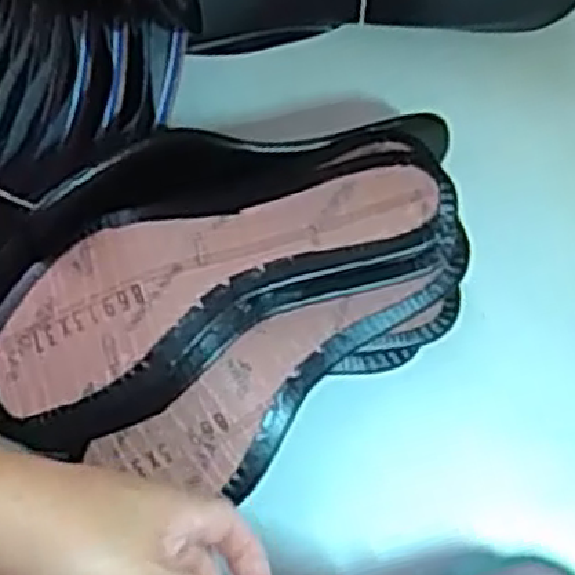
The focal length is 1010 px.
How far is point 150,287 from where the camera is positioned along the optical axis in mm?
438

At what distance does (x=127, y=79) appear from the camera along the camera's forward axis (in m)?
0.47

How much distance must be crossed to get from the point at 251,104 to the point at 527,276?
0.18 meters

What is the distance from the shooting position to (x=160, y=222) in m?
0.45

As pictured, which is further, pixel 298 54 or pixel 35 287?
pixel 298 54

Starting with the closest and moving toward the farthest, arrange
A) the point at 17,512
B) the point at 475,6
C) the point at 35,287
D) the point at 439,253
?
1. the point at 17,512
2. the point at 35,287
3. the point at 439,253
4. the point at 475,6

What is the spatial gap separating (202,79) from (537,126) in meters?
0.20

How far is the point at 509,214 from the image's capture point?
1.865 feet

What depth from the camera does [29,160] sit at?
47.6cm

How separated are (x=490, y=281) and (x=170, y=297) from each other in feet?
0.65

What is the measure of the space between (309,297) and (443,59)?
19.4 cm

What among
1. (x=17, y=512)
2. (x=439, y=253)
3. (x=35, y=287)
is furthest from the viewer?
(x=439, y=253)

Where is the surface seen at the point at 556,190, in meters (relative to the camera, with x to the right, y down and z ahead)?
(0.150, -0.055, 0.574)

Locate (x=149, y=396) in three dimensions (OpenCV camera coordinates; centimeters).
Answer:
(-6.1, 4.7, 44.3)

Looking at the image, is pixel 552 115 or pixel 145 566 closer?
pixel 145 566

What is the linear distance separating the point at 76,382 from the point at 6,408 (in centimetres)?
3.7

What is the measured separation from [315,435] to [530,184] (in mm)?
189

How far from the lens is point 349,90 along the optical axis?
1.910 ft

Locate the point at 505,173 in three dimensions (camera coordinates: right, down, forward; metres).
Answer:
(0.123, -0.066, 0.575)

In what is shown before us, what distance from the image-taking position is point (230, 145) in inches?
19.36

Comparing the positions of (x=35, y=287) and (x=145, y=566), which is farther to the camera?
(x=35, y=287)

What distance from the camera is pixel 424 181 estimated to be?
476mm

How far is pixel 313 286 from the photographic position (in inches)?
18.54
